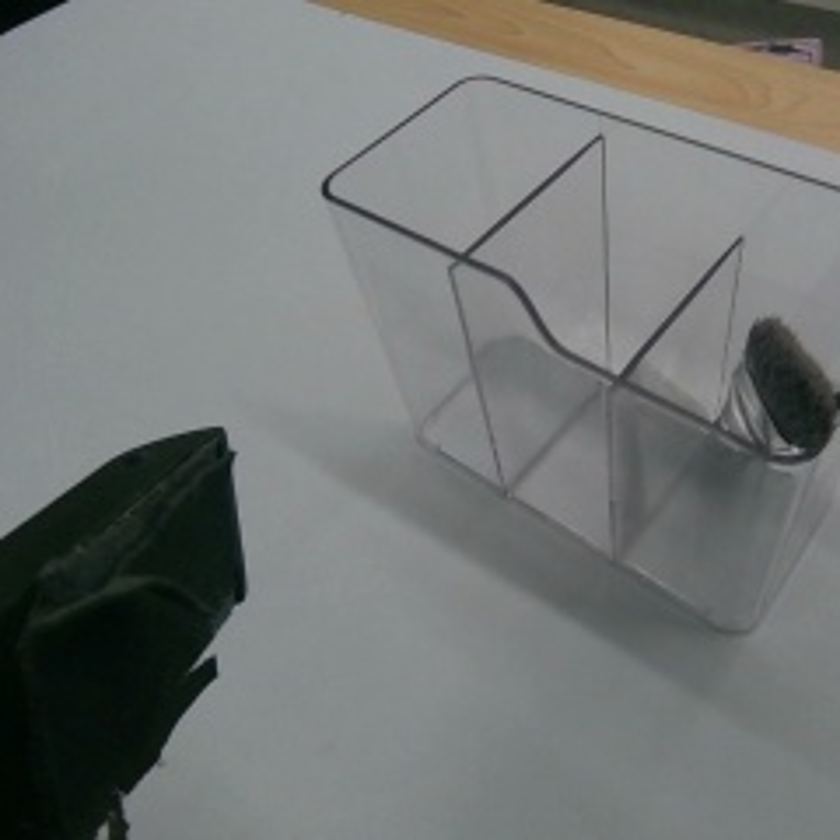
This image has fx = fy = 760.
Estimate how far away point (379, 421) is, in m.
0.264
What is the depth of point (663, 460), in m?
0.163
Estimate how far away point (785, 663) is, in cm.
20.2
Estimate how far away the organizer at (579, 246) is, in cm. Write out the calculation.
Actual span ≈ 11.5 cm
Opposite edges: (512, 501), (664, 133)
Span in the image = √((664 - 512)² + (501 - 133)²) = 398 px
Distance = focal length × actual span / span in the image = 760 × 11.5 / 398 = 22.0 cm
